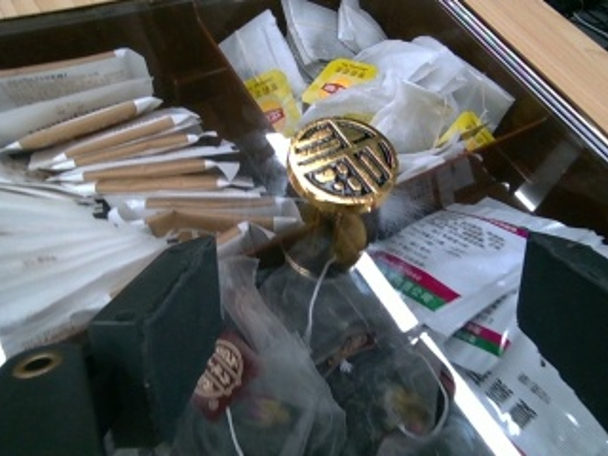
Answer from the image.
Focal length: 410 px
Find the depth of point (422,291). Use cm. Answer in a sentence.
I'd estimate 14.4 cm.
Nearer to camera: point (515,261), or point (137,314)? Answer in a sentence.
Point (137,314) is nearer the lens.
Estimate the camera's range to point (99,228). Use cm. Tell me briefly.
Roughly 13.5 cm.
